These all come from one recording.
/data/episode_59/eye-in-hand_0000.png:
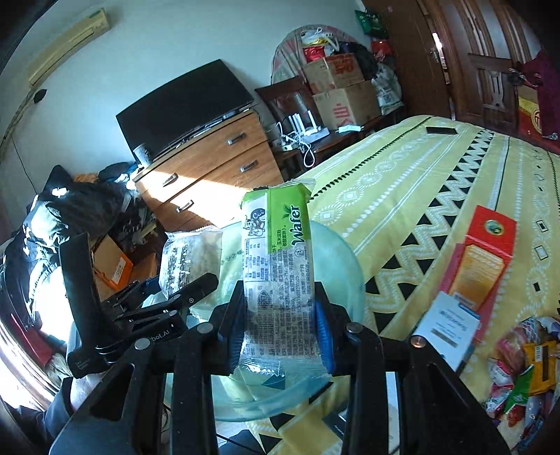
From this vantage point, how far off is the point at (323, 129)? Approx. 143.5 cm
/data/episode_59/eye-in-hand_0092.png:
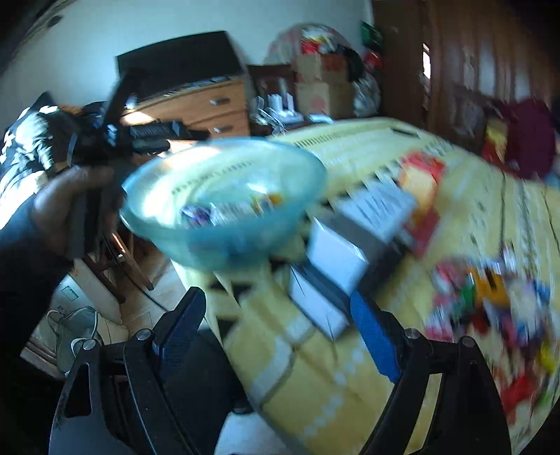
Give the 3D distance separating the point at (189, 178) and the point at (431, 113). Approx. 214.6 cm
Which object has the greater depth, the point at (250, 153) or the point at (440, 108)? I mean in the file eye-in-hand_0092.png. The point at (440, 108)
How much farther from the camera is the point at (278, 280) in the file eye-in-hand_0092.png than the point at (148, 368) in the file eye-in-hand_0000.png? 24.2 cm
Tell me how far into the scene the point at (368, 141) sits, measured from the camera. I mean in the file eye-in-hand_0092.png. Approx. 76.5 cm
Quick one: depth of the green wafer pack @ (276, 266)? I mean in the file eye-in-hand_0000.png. Approx. 10.5 cm
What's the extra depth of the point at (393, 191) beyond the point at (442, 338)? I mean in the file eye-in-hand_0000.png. Approx. 37.1 cm
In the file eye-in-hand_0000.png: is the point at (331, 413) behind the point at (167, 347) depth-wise Yes
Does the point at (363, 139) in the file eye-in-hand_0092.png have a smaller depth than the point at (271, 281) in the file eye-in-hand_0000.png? No
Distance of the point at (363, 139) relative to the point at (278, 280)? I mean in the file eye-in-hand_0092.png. Approx. 74.6 cm
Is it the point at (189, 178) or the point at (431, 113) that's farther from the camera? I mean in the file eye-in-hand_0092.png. The point at (431, 113)
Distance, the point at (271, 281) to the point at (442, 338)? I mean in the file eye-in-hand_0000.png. Approx. 17.4 cm
